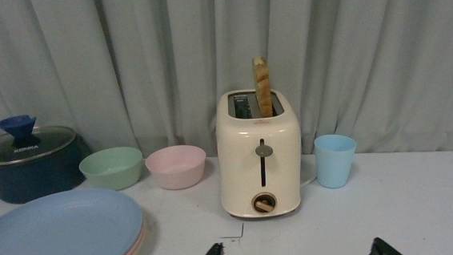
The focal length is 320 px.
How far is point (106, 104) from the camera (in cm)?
64.1
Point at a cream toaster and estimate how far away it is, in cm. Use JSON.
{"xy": [258, 147], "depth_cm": 43.7}
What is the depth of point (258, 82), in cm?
49.3
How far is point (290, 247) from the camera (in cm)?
46.5
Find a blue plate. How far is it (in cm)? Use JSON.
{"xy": [65, 237], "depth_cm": 48.9}
